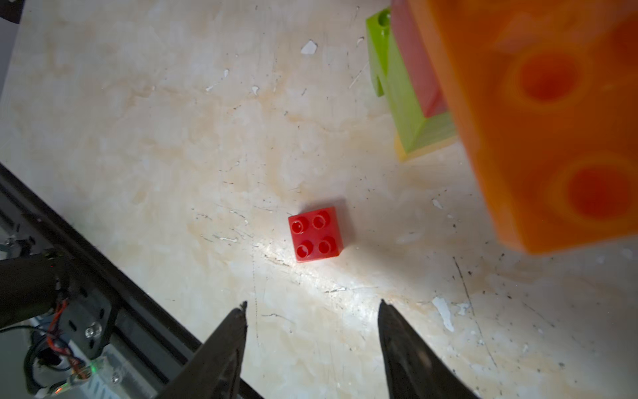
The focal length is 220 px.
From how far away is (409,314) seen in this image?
15.3 centimetres

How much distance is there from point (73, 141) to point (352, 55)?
0.339 m

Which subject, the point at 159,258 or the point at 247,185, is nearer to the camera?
the point at 247,185

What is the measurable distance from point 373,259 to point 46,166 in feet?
1.361

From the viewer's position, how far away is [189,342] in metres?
0.212

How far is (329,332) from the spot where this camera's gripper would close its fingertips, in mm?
90

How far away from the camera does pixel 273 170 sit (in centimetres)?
18.7

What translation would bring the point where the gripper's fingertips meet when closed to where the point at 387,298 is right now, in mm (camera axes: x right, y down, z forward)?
(53, 19, 62)

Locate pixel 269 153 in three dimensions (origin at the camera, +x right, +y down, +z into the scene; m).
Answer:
(-0.036, -0.030, 0.189)

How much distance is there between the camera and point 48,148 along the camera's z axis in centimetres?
28.8

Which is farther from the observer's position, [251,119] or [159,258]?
[159,258]

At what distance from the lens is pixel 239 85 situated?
19.9 centimetres

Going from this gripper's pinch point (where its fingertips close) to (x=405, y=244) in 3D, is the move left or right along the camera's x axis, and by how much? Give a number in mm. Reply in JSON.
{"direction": "right", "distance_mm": 65}

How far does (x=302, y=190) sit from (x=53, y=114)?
0.354 meters

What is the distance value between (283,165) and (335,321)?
12.0cm

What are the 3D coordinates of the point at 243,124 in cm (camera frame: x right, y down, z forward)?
(-6.0, -5.5, 19.7)

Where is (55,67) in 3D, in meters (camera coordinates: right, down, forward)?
(-0.330, -0.149, 0.287)

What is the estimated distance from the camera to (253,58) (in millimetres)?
195

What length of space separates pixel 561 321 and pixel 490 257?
46 millimetres

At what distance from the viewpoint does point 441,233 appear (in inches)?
5.83

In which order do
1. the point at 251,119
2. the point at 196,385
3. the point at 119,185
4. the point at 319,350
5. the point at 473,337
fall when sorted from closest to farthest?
the point at 196,385 → the point at 473,337 → the point at 319,350 → the point at 251,119 → the point at 119,185

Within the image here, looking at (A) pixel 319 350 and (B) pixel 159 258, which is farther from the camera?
(B) pixel 159 258

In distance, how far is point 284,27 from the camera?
0.187 m

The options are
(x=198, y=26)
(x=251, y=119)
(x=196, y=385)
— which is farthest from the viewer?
(x=198, y=26)

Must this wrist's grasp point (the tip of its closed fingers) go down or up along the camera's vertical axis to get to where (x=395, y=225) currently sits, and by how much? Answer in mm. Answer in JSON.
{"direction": "up", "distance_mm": 29}

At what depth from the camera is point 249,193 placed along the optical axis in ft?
0.636

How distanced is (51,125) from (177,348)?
0.310m
